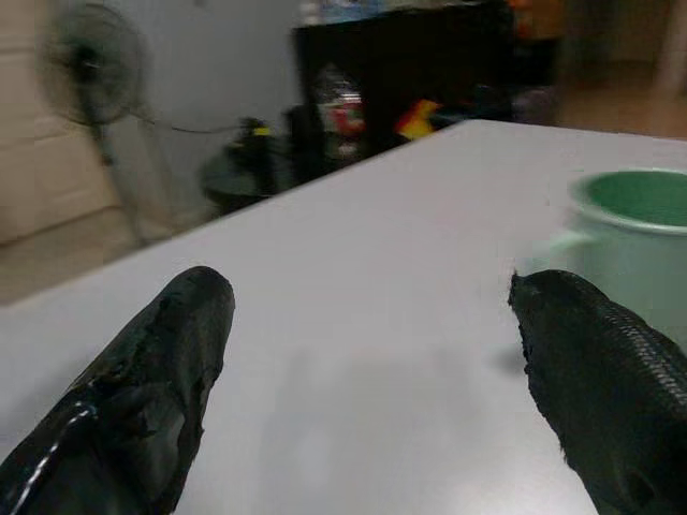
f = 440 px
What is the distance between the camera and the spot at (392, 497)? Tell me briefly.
Maybe 19.2 cm.
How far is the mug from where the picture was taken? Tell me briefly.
19.3 cm from the camera.
